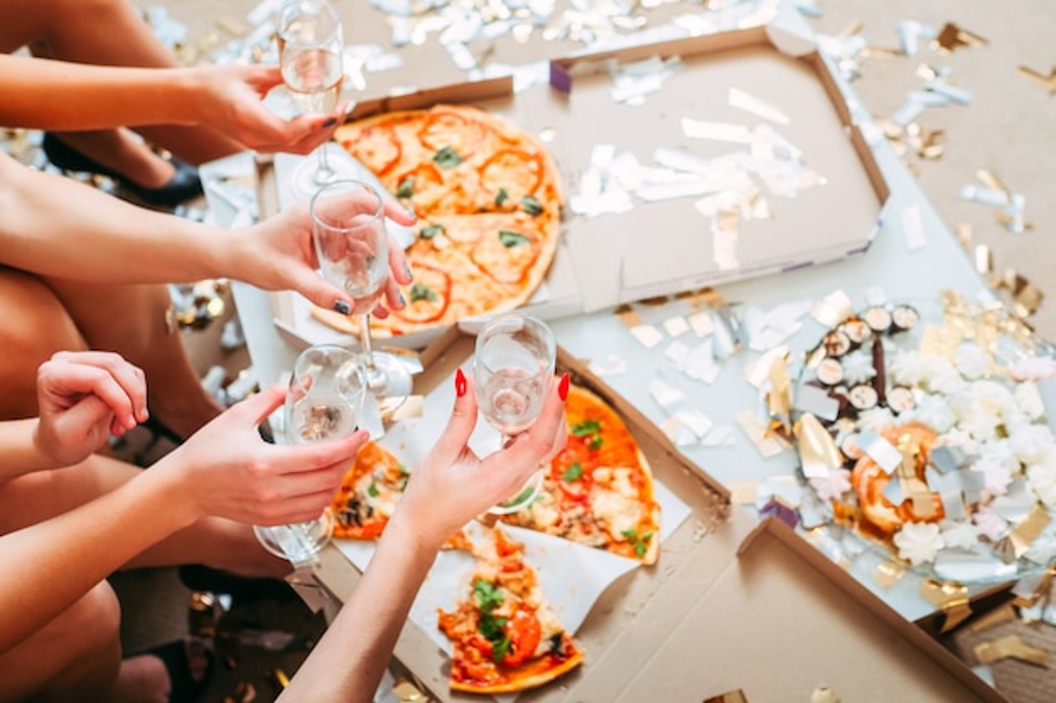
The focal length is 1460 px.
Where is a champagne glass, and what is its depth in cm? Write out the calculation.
Position in the image: (360, 273)
Edges: (338, 181), (392, 412)
Apparent size = sqrt((392 - 338)^2 + (412 - 181)^2) = 237 px
Actual size: about 21.6 cm
Distance from the camera = focal length * actual size / apparent size = 1460 * 21.6 / 237 = 133.1 cm
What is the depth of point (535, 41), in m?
1.920
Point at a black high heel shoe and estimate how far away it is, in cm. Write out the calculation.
Position in the image: (145, 194)
Edges: (44, 152), (199, 194)
Apparent size = sqrt((199 - 44)^2 + (194 - 152)^2) = 161 px
Actual size: about 21.0 cm
Distance from the camera = focal length * actual size / apparent size = 1460 * 21.0 / 161 = 190.4 cm
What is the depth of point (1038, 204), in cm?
189.5
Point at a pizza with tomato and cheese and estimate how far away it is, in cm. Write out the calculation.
Position in the image: (461, 211)
Edges: (441, 105), (479, 314)
Apparent size = sqrt((479 - 441)^2 + (314 - 105)^2) = 212 px
Actual size: about 23.6 cm
Distance from the camera = focal length * actual size / apparent size = 1460 * 23.6 / 212 = 162.5 cm
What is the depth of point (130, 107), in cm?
146.9
